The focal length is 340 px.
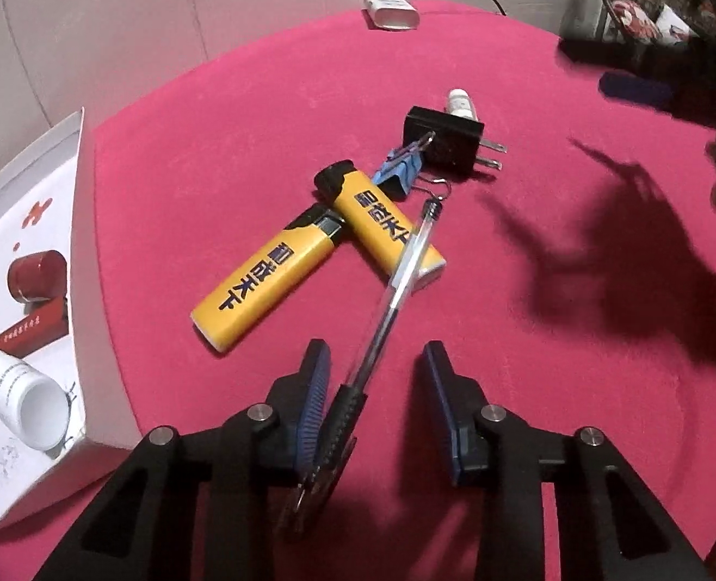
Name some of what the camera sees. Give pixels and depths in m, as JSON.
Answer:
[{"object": "yellow lighter", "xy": [387, 226], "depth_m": 0.143}, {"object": "pink tablecloth", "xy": [270, 106], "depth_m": 0.221}, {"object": "pink counter", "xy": [542, 242], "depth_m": 0.149}, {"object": "white charger", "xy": [391, 14], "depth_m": 0.296}, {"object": "pen", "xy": [387, 307], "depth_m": 0.128}]

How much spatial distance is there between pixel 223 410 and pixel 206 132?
0.641 feet

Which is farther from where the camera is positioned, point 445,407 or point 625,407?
point 625,407

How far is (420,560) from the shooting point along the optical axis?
88mm

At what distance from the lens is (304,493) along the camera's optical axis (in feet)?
0.32

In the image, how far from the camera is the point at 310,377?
0.317 ft

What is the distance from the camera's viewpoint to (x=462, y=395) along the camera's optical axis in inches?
3.36

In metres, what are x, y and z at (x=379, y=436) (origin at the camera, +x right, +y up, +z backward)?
(0.007, -0.053, -0.113)

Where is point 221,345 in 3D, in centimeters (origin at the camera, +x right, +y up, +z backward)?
(-5.4, -2.2, -12.5)

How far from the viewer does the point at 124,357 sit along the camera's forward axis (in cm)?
12.8

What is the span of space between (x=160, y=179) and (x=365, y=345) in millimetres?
176

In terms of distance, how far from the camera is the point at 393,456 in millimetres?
109

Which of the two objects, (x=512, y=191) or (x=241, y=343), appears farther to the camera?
(x=512, y=191)

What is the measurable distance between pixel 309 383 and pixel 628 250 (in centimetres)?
18.0

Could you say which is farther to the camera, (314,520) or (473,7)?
(473,7)

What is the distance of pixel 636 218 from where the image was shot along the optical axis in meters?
0.15

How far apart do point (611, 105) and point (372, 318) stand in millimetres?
331

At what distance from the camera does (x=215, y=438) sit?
0.07m
